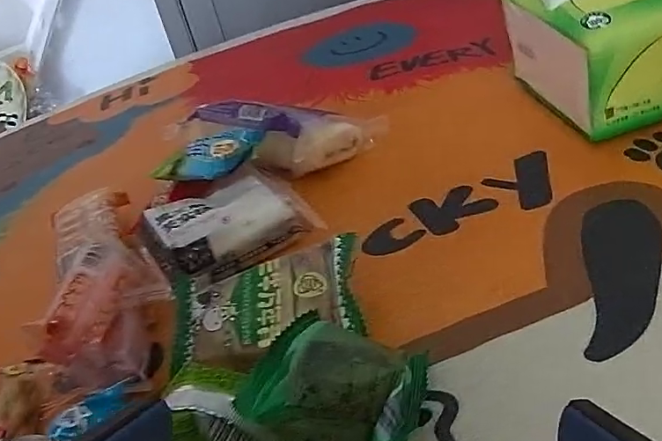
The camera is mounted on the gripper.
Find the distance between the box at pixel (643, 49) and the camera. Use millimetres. ~294 mm.
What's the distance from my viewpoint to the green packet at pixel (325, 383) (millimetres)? ~195 mm.
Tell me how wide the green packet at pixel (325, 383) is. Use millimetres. ~36 mm.
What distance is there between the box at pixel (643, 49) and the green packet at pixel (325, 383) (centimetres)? ~22.7 cm.
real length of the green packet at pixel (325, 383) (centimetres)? ~5.3 cm.
